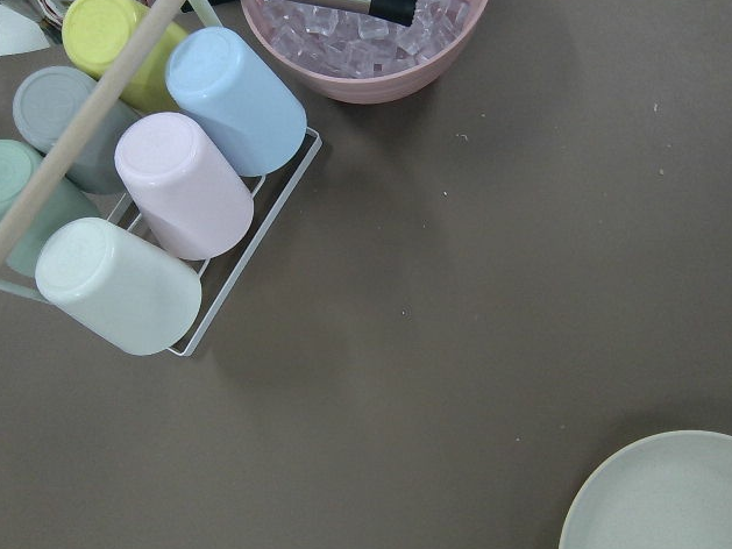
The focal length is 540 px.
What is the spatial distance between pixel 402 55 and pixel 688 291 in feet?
0.999

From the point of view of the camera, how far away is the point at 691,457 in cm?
40.2

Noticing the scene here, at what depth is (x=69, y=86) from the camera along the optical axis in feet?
1.126

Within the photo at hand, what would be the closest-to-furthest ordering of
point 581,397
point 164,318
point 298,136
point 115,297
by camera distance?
point 115,297
point 164,318
point 298,136
point 581,397

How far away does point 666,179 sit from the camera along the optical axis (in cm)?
45.6

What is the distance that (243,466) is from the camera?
0.436 m

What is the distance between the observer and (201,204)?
348 mm

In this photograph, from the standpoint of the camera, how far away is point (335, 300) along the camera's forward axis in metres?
0.460

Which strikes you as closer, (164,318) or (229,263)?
(164,318)

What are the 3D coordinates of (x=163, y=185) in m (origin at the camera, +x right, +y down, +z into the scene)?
(-0.120, -0.053, 0.323)

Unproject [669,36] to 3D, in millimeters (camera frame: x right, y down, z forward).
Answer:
(272, -213, 483)

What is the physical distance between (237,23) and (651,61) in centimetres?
38.5

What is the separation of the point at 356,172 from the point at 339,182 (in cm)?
1.8

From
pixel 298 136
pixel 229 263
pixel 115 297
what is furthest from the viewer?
pixel 229 263

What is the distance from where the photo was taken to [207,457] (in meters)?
0.441

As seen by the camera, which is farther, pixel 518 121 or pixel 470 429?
pixel 518 121

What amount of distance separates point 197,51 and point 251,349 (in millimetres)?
235

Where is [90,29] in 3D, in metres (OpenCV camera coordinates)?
(-0.177, -0.158, 0.348)

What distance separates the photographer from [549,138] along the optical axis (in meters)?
0.473

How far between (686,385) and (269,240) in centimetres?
35.9

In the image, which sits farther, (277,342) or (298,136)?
(277,342)

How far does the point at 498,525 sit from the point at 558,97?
362 millimetres

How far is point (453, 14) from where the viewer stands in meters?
0.456
